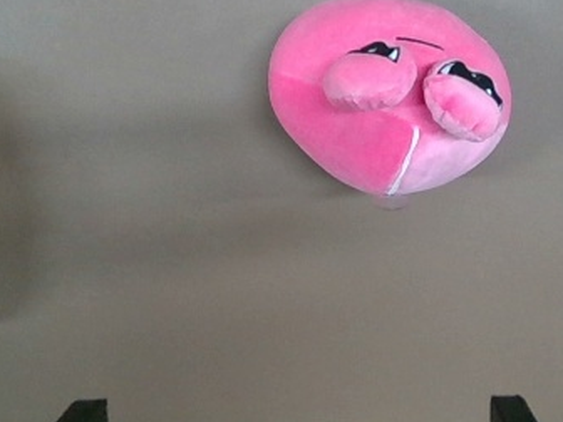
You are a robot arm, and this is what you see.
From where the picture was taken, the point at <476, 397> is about 64 cm away.
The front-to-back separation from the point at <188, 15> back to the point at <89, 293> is 9 cm.
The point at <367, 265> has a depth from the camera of 61 cm.
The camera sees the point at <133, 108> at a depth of 60 cm.
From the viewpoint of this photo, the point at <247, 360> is 66 cm away.
